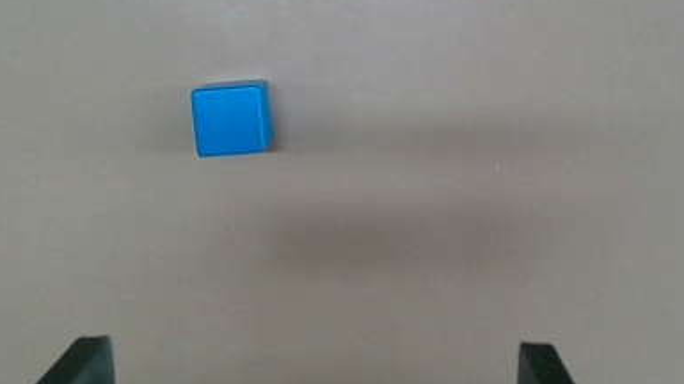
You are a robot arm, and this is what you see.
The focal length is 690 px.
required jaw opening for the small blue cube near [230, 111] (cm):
5.5
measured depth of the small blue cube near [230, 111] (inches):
19.6
